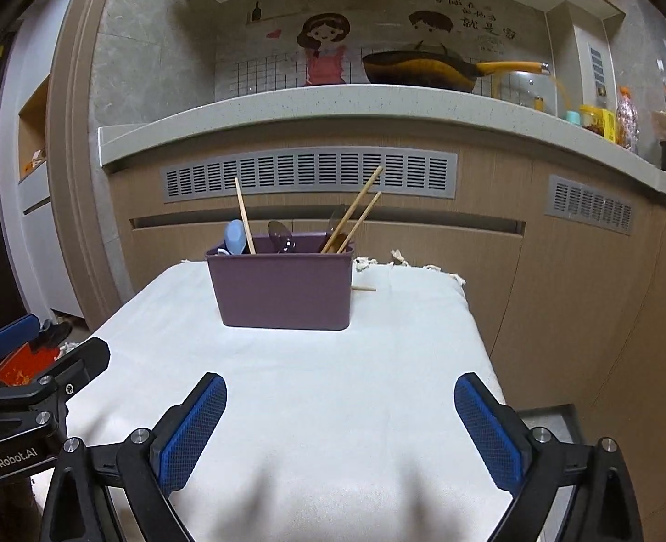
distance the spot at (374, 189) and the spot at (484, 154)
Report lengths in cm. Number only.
20.3

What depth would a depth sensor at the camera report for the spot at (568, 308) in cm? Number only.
46.9

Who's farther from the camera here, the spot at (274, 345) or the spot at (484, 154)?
spot at (484, 154)

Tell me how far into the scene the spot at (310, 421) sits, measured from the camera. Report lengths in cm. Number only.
22.9

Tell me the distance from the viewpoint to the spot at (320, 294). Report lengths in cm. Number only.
33.5

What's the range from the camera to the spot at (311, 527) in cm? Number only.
13.6

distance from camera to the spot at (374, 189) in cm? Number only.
46.2

